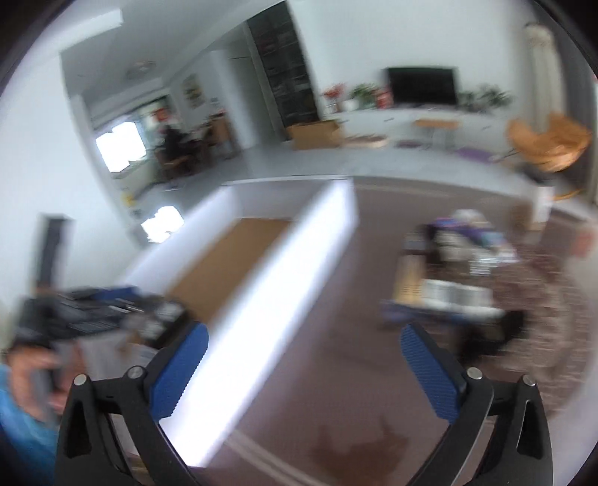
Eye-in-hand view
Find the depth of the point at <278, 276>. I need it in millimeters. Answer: Around 278mm.
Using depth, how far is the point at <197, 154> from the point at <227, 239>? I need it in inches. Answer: Around 159.2in.
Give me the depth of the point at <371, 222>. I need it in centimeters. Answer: Around 43.8cm.
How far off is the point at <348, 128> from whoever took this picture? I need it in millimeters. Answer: Around 2717mm.
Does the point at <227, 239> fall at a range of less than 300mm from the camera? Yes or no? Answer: No.
